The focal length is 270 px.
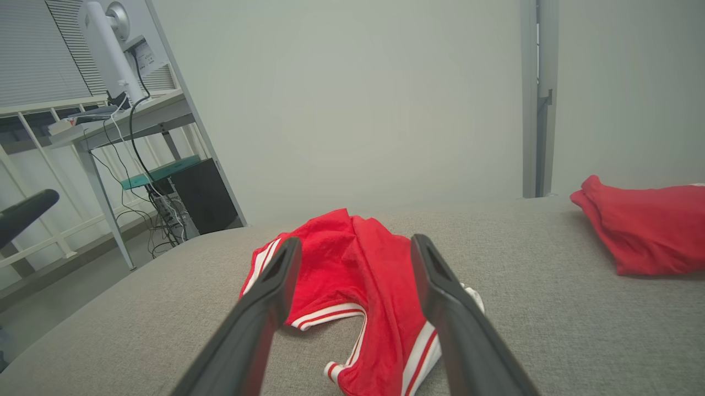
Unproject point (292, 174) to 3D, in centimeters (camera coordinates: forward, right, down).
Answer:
(89.1, -19.5, -15.2)

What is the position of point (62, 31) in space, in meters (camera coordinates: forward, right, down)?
(1.874, -2.152, -1.412)

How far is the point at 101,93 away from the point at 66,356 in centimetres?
267.3

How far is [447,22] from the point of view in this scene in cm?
59.4

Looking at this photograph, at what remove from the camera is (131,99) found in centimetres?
104.8

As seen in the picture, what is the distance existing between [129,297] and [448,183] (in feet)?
2.475

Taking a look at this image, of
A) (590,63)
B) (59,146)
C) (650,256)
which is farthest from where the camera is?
(59,146)

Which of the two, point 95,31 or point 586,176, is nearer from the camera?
point 586,176

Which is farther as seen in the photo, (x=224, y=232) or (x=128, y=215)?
(x=128, y=215)

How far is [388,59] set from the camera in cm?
66.2

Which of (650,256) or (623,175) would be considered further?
(623,175)

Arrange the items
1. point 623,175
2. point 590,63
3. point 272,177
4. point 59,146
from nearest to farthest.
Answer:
point 590,63 → point 623,175 → point 272,177 → point 59,146

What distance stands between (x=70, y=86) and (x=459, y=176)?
280.8cm

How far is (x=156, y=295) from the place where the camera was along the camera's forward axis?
0.436m

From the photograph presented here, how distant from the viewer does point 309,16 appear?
66.5cm

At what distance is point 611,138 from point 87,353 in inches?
41.35

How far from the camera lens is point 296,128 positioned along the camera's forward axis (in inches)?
32.06

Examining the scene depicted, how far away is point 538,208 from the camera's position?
404 mm

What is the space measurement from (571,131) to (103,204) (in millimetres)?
2019

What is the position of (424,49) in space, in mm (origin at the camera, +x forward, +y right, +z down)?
(631, 169, -400)

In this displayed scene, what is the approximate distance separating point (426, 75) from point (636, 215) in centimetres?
53.7

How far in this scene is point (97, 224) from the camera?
6.887 ft

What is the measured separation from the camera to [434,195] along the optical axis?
2.579 feet
